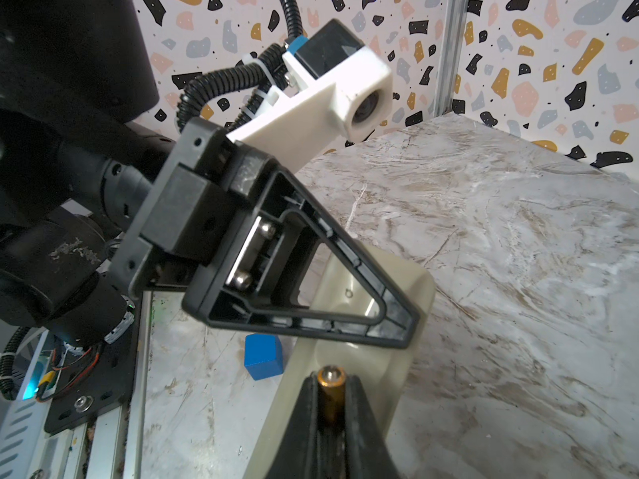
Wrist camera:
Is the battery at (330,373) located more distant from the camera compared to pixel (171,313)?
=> no
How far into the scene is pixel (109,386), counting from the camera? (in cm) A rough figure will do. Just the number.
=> 28
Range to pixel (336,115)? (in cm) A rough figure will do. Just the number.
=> 13
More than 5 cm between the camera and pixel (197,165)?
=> yes
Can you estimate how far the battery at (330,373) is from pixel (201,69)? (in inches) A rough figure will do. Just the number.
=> 23
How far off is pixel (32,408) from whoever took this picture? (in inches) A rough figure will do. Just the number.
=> 11
